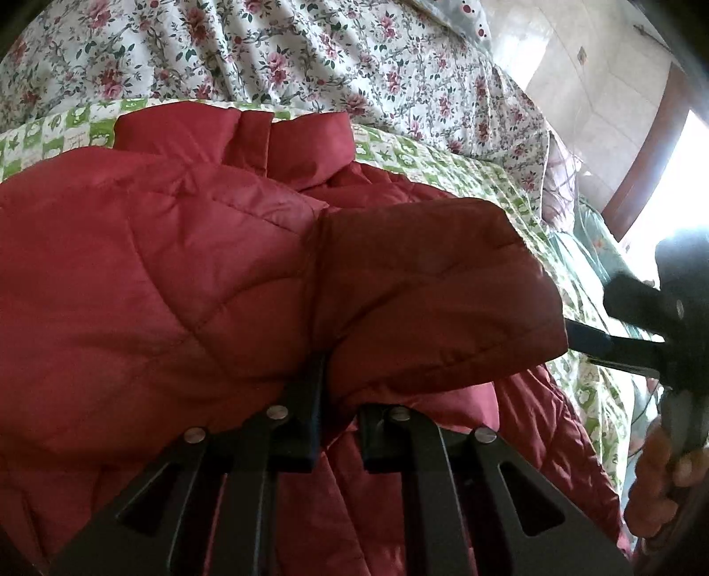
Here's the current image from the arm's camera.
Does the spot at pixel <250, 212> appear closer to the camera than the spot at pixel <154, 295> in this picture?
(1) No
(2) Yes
1
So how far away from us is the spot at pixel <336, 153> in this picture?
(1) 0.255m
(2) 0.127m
1
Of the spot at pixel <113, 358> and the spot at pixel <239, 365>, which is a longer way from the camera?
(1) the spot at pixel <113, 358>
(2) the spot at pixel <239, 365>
2
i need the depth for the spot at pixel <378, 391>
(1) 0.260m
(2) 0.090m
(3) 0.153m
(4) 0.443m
2
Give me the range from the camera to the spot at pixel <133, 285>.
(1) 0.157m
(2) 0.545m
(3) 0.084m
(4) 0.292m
3
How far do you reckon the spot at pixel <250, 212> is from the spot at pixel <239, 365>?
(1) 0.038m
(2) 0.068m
2
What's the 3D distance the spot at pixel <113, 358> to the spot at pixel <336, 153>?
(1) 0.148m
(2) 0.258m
2
